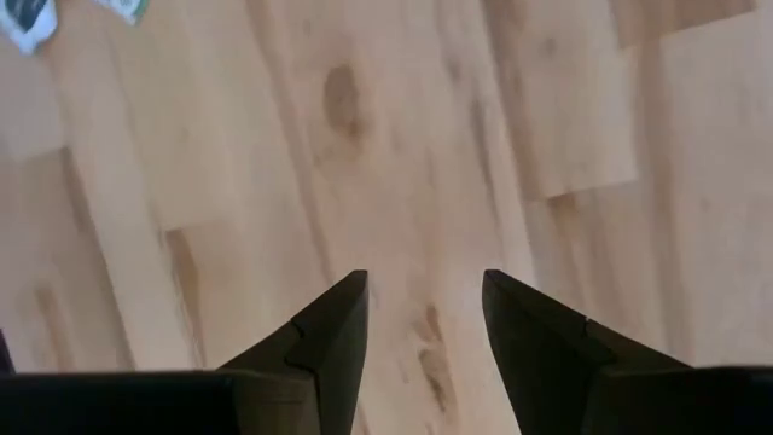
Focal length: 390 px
[request] Distance the end effector must still advance to draw level with the white packet at (30, 30)?
[reply] Roughly 12.4 cm
[request] For alignment with the white packet at (30, 30), what lateral step should the arm take?
[reply] 19.8 cm to the left
